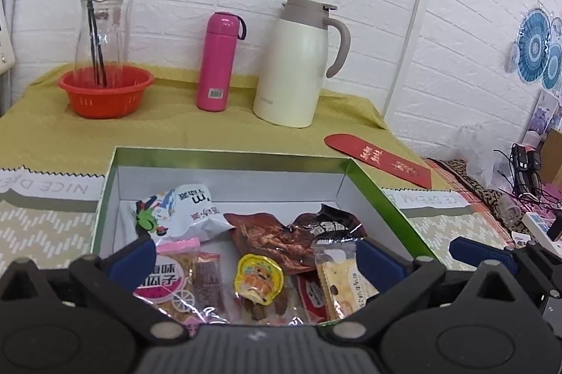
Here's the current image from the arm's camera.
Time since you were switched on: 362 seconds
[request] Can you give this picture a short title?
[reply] Snack box on a table
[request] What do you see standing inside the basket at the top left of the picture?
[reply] A clear glass vessel
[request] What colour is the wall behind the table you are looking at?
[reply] The wall is white.
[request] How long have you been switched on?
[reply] I have been switched on for 362 seconds.
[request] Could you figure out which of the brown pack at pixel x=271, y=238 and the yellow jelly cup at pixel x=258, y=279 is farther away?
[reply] Farther: the brown pack
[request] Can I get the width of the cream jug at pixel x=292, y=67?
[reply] Around 14.6 cm across.
